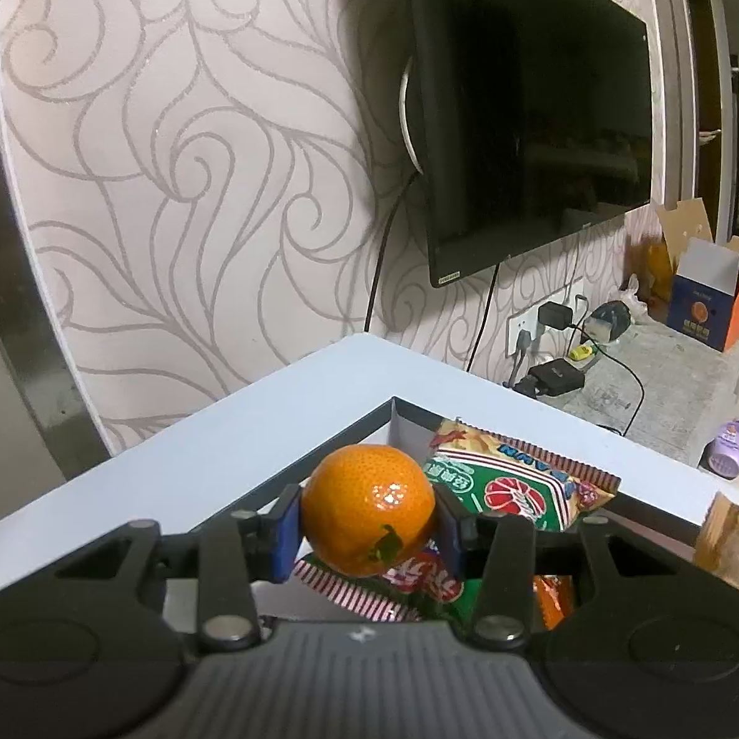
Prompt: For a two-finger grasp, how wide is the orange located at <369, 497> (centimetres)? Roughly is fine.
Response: Roughly 4 cm

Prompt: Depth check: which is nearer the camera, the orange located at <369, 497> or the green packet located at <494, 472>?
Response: The orange

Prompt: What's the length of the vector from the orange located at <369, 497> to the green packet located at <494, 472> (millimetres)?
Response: Roughly 97 mm

